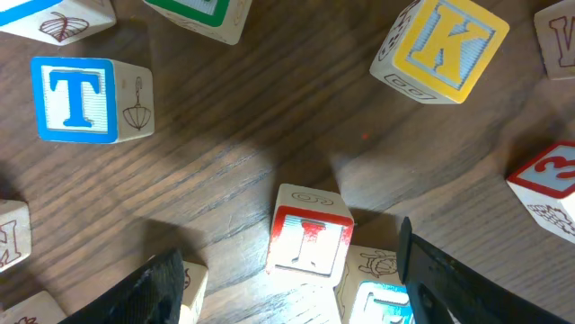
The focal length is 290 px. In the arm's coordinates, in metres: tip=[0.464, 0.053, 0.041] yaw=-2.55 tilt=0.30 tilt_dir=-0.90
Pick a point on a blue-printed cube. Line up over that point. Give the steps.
Blue-printed cube: at (382, 301)
Going straight down, the gripper lands at: (285, 244)
Gap right in the image: about 0.039 m
Gap up in the image: about -0.024 m
Image right, in the arm's axes = (cos(yaw), sin(yaw)) = (cos(-2.55), sin(-2.55)) = (-0.830, -0.558)
Image up, in the arm's axes = (-sin(yaw), cos(yaw)) = (0.558, -0.830)
Move = gap right * image right + gap up * image up = 0.039 * (-0.830, -0.558) + (-0.024) * (0.558, -0.830) = (-0.046, -0.002) m
Goal = tip + move = (0.464, 0.053) + (-0.046, -0.002) = (0.418, 0.051) m
Length of the move = sqrt((-0.046)^2 + (-0.002)^2) = 0.046 m
Lined up already (within 0.02 m)? 0.046 >= 0.02, so no
